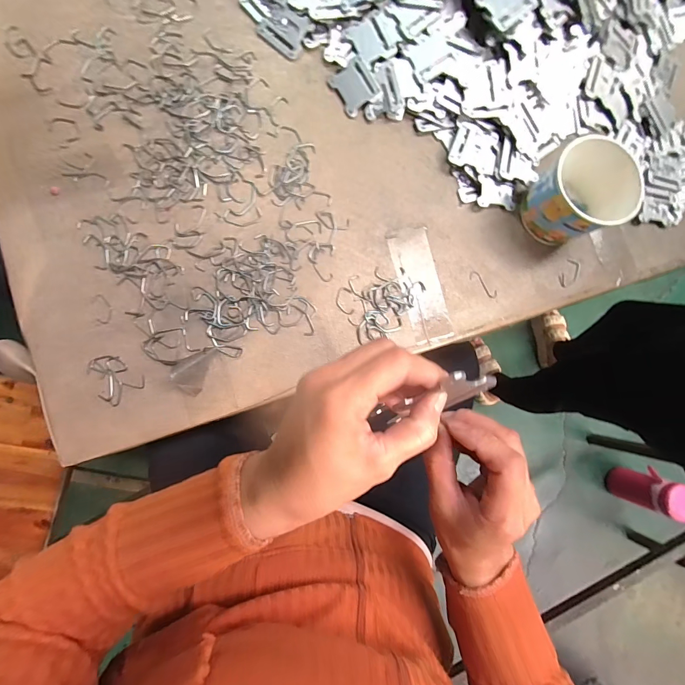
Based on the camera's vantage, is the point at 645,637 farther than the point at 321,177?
Yes

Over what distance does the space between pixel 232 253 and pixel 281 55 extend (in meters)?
0.23

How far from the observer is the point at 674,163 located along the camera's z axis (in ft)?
1.46

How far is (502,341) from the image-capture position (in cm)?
124.6

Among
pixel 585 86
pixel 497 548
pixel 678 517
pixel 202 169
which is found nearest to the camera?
pixel 497 548

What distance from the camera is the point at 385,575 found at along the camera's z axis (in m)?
0.33

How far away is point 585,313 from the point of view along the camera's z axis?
1209mm

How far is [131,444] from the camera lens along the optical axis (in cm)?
33.7

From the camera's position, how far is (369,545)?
0.36 m

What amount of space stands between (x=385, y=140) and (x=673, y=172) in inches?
14.43

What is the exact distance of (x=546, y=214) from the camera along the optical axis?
0.38 metres

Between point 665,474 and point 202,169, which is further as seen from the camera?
point 665,474

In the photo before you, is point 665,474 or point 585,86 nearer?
point 585,86

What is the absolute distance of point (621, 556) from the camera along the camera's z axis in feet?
4.27

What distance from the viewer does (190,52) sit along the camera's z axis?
38.4cm

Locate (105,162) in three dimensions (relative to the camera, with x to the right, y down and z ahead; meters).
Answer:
(-0.239, -0.181, 0.359)

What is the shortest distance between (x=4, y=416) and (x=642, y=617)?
2110mm

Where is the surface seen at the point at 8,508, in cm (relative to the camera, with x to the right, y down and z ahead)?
(-43.6, 21.7, 46.4)

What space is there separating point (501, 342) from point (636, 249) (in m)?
0.85

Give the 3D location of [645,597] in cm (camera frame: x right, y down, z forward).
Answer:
(116.6, 98.3, 136.8)

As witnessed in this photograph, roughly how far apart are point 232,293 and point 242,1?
32.9 cm

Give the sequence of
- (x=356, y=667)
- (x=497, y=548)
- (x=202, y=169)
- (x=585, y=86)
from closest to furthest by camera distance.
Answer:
(x=356, y=667)
(x=497, y=548)
(x=202, y=169)
(x=585, y=86)

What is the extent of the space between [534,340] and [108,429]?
1275mm
